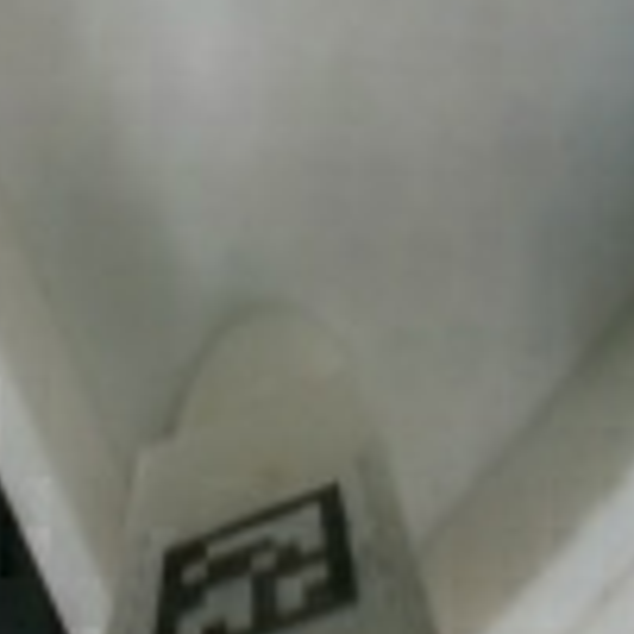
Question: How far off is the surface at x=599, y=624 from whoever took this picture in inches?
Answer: 5.5 inches from the camera.

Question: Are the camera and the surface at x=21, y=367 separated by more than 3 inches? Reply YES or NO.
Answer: YES

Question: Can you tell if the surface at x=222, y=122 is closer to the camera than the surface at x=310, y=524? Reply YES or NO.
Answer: NO

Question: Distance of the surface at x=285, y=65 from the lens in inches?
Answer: Approximately 6.0 inches.

